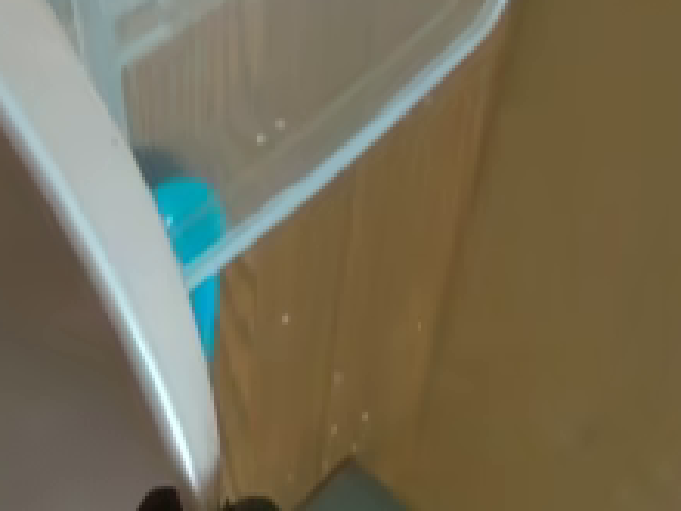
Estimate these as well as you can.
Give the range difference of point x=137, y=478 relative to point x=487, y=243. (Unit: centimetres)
approx. -68 centimetres
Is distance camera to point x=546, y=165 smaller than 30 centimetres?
nope
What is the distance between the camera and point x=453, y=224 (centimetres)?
approx. 77 centimetres
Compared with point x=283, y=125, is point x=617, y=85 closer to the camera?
nope
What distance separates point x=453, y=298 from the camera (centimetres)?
approx. 86 centimetres
